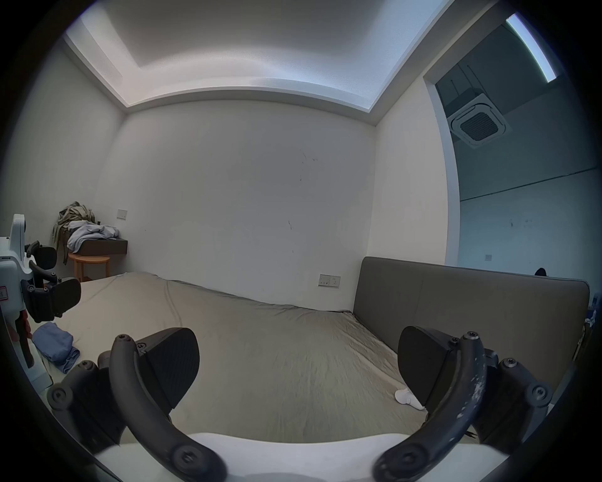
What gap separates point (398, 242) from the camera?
1.042 meters

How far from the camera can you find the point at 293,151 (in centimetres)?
142.3

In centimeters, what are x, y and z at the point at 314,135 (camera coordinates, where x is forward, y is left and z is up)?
(144.9, -12.6, 98.0)

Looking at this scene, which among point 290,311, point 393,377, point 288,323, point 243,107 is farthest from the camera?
point 243,107

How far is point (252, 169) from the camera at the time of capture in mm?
1382

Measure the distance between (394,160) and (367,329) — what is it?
1.268 meters

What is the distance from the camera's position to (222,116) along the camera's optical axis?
1.356 m

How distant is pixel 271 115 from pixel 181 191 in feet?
3.575

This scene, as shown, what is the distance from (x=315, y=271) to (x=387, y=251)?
58.2 cm

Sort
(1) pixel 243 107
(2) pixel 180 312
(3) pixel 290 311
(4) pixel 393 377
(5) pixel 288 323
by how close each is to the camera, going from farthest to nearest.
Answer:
(1) pixel 243 107 → (3) pixel 290 311 → (5) pixel 288 323 → (2) pixel 180 312 → (4) pixel 393 377

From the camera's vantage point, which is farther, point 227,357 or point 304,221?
point 304,221

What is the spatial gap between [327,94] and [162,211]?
1.940 m

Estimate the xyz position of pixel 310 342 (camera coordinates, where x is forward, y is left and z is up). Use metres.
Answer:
(0.847, -0.051, -0.532)

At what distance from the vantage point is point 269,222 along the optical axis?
138.9 cm

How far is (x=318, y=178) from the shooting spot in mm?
1439

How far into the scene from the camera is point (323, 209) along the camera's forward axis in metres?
1.437

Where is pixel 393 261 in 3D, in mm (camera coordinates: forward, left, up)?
(977, -557, -118)

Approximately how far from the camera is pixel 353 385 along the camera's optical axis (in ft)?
1.682

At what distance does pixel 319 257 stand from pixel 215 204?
3.169ft

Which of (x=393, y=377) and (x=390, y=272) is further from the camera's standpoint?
(x=390, y=272)

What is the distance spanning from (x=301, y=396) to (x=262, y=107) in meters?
2.105

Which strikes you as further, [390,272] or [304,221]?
[304,221]

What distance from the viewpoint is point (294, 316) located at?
3.874 feet
